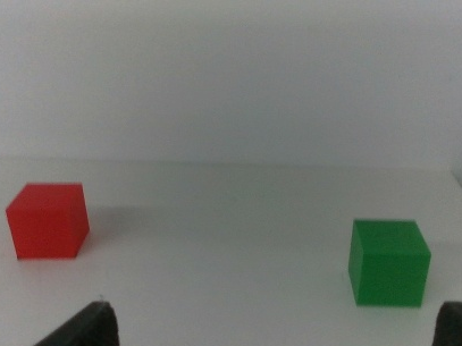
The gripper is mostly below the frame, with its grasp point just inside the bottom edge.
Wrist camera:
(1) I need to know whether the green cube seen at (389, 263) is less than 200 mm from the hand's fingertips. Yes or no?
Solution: No.
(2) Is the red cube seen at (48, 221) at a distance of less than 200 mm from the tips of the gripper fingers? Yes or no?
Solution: No.
